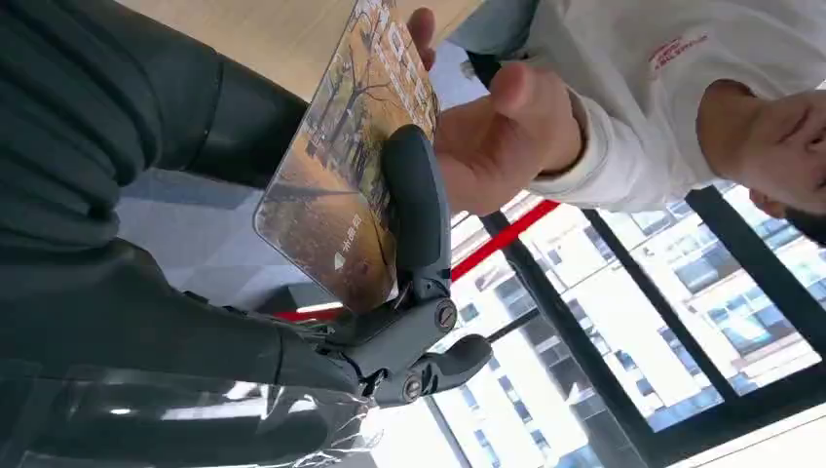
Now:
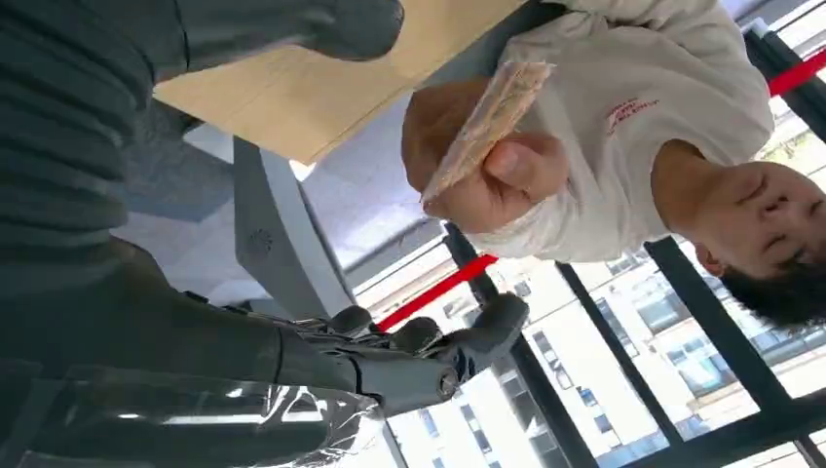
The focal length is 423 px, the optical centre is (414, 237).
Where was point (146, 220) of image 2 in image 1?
[181, 212]
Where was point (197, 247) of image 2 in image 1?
[230, 235]
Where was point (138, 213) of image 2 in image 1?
[174, 204]
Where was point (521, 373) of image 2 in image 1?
[563, 339]
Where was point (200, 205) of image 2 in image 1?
[230, 192]
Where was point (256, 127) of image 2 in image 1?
[304, 81]
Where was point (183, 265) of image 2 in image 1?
[218, 254]
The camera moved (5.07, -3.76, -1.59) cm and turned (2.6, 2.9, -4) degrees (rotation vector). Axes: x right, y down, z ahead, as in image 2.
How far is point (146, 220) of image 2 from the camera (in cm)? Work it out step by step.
Same point in image 1: (181, 212)
Lens distortion: small
Corrected for the turn = (181, 212) rotated by (-2.6, -2.9, 4) degrees = (155, 213)
Parallax in x = 155 - 146 = 9 px, too small to triangulate
Depth ≈ 188.3 cm
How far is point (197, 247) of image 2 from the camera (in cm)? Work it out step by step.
Same point in image 1: (230, 235)
Lens distortion: small
Corrected for the turn = (230, 235) rotated by (-2.6, -2.9, 4) degrees = (204, 240)
Parallax in x = 204 - 197 = 7 px, too small to triangulate
Depth ≈ 228.8 cm
